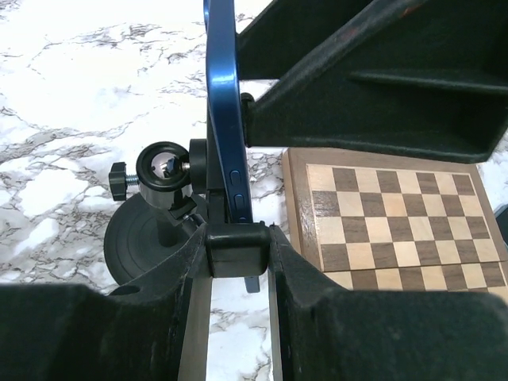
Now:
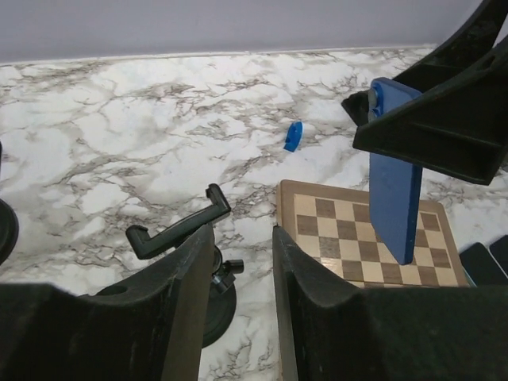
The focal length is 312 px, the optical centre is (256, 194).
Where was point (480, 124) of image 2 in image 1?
moved
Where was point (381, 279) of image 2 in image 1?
[417, 262]
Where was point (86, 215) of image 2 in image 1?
[29, 218]
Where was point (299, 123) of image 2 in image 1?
hidden
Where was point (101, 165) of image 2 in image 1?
[42, 144]
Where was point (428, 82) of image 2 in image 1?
moved
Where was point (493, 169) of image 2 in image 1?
moved
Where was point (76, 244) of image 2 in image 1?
[20, 260]
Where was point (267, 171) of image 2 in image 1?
hidden
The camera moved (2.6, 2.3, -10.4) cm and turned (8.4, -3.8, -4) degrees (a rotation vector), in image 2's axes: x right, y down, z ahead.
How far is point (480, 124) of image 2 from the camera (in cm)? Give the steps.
Match in image 1: it moved, so can't triangulate
Estimated depth: about 16.9 cm
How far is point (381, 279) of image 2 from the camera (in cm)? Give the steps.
Match in image 1: (417, 262)
Lens distortion: small
Without the rotation = (417, 262) rotated by (-8.4, 3.8, 4) degrees = (446, 329)
Parallax in x = 446 - 381 = 65 px
Pixels from centre = 446 - 256 = 190 px
Depth = (focal length * move right - pixels from centre * move ahead) / parallax = (312 * 2.6 - 190 * (-10.4)) / 65 = (811.2 - (-1976)) / 65 = 2787.2 / 65 = 42.9 cm
